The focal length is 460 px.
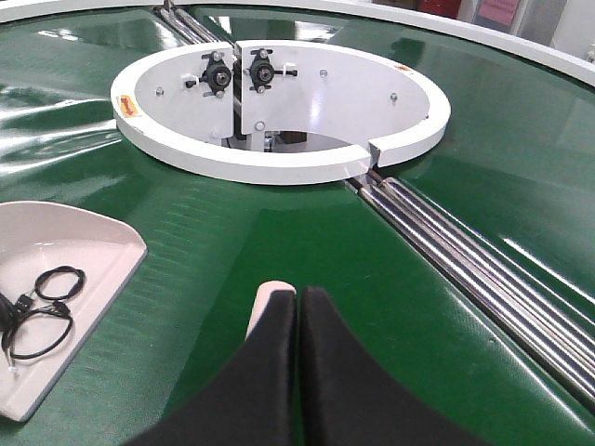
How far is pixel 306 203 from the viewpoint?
0.651m

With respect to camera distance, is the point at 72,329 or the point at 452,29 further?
the point at 452,29

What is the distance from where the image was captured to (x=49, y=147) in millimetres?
712

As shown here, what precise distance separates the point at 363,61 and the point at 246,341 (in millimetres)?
1081

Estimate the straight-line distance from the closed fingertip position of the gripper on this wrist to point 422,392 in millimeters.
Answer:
353

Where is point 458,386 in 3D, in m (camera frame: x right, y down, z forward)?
(0.149, 0.167, 0.433)

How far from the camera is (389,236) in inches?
23.87

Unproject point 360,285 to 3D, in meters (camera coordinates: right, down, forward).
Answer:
(0.071, 0.090, 0.529)

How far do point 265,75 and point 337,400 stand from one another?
1.106 meters

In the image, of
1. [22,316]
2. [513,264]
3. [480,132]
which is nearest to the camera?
[22,316]

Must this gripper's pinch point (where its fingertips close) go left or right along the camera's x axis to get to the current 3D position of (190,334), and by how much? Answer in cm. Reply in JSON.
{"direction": "left", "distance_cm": 10.7}

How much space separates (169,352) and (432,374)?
0.250 meters

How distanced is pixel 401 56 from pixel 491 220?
2.420ft

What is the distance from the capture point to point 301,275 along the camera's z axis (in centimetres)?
53.5

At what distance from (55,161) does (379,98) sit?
70.6 centimetres

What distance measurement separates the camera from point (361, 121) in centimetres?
113.7

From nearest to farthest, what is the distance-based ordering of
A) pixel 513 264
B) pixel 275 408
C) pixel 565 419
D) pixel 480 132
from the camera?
pixel 275 408 → pixel 565 419 → pixel 513 264 → pixel 480 132

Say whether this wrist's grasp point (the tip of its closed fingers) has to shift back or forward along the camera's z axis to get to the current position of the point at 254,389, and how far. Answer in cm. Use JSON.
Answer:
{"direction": "back", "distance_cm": 4.7}

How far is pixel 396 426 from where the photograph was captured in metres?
0.063

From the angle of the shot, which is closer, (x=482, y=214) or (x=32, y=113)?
(x=482, y=214)

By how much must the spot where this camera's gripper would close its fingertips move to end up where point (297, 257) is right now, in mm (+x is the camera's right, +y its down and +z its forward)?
(-2, 31, 437)

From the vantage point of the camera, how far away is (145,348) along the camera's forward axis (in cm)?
43.8

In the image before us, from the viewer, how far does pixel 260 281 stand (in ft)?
1.709

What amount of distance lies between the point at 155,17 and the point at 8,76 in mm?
546

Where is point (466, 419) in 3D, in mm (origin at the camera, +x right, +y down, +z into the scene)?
(147, 186, 406)

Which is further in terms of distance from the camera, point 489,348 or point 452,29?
point 452,29

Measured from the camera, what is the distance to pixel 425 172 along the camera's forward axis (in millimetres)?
754
